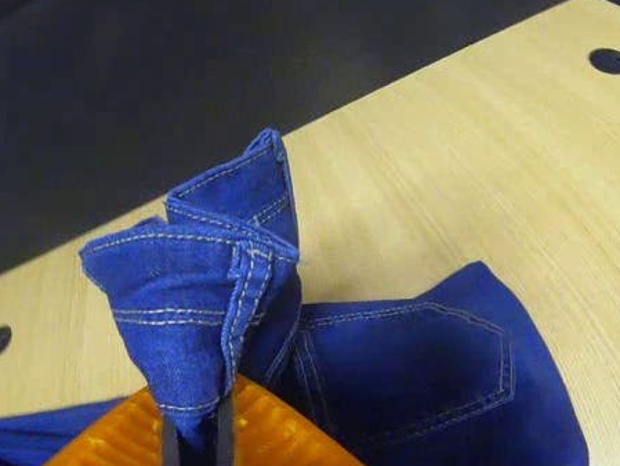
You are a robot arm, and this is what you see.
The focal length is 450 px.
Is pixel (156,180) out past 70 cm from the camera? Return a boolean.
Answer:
false
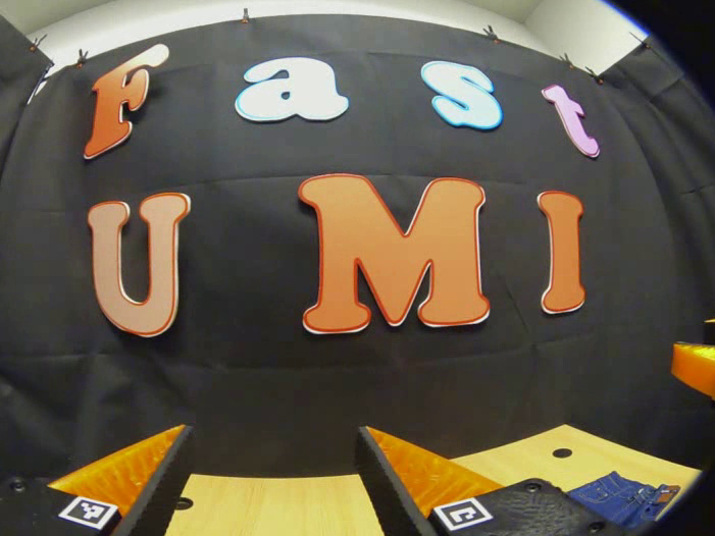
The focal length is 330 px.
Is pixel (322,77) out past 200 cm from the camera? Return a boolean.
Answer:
false
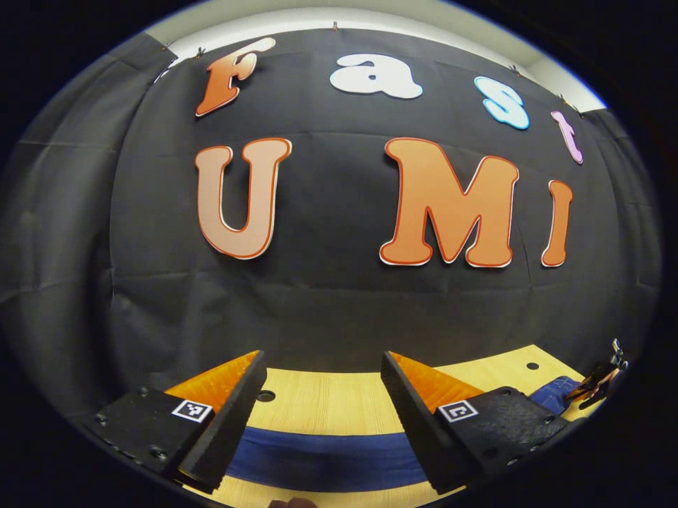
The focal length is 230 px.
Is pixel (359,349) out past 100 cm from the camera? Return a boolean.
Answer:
false
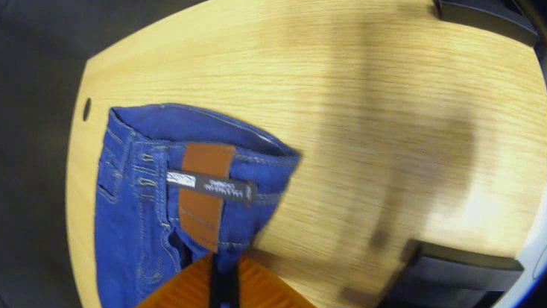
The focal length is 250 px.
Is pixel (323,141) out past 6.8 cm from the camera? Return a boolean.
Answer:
true
